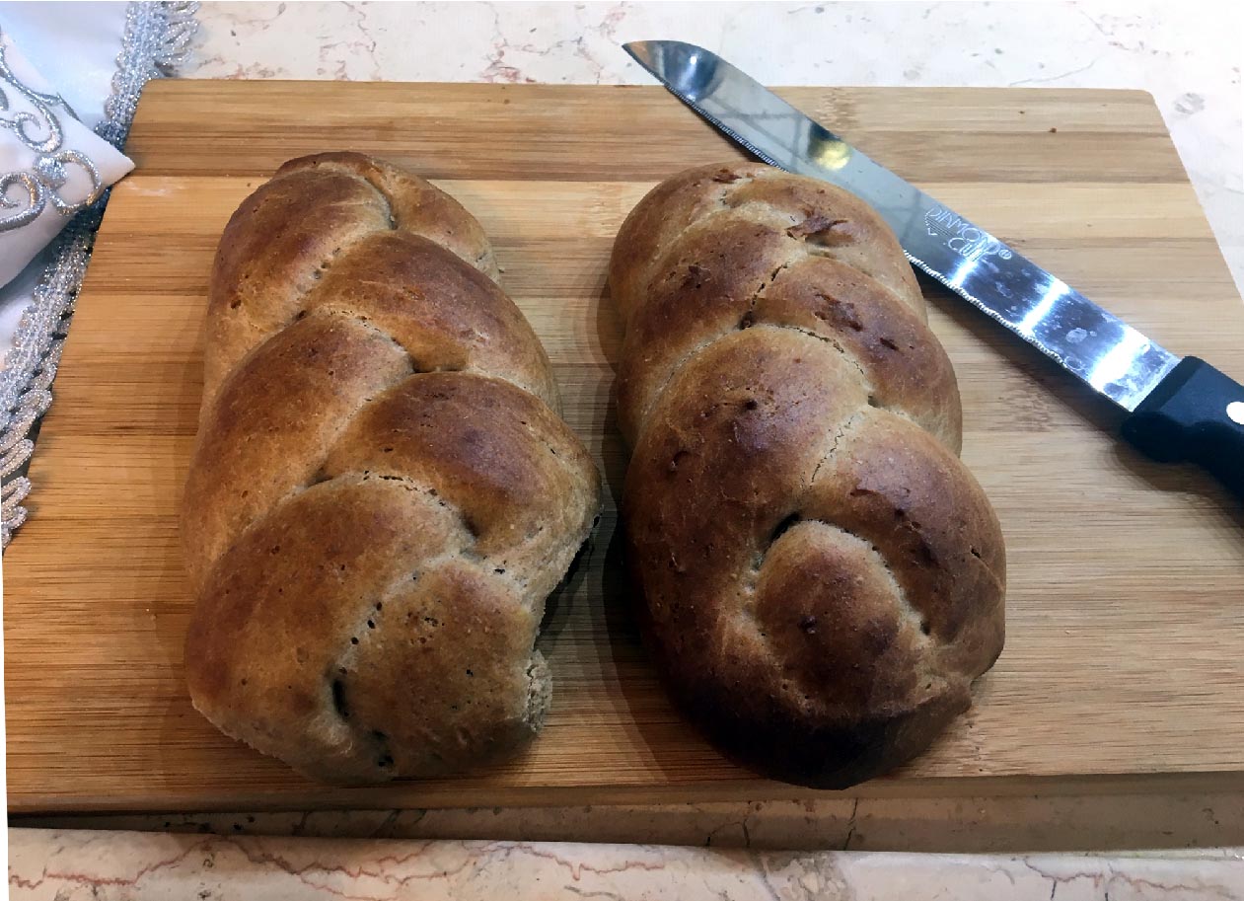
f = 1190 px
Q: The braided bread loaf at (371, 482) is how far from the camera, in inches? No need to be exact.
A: In this image, the depth of the braided bread loaf at (371, 482) is roughly 14in.
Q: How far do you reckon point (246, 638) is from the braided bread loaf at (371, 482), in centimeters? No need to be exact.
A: As the crow flies, point (246, 638) to the braided bread loaf at (371, 482) is 6cm.
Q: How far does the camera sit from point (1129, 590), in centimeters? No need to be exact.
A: The estimated depth of point (1129, 590) from the camera is 42cm.
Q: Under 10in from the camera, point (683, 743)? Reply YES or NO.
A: NO
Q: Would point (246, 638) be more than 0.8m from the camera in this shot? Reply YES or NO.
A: NO
